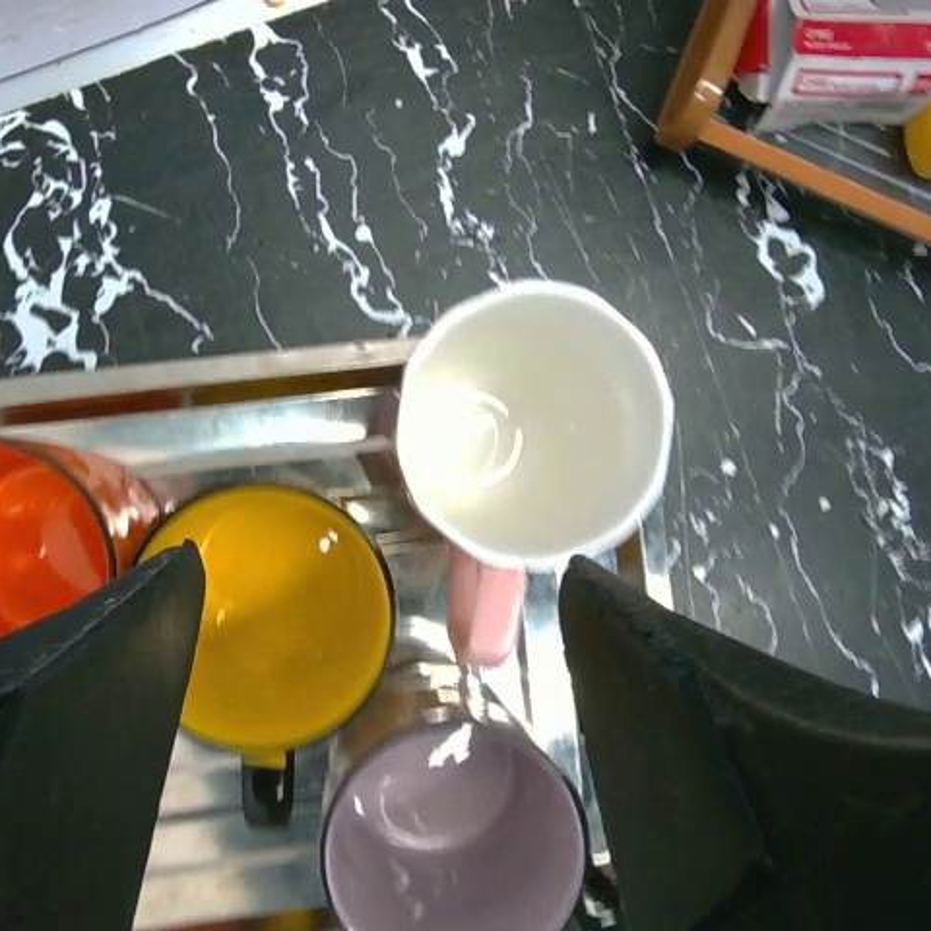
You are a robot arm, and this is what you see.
Q1. With the least rotation, the arm should get the yellow cup at 297,619 off the edge of the image. Should the camera yaw right or left?
(A) left
(B) right
A1. B

Q2. If the yellow cup at 297,619 slid into the pink cup at 569,466, which way would the pink cup at 569,466 get knocked from the camera's view, left or right?
(A) left
(B) right
A2. B

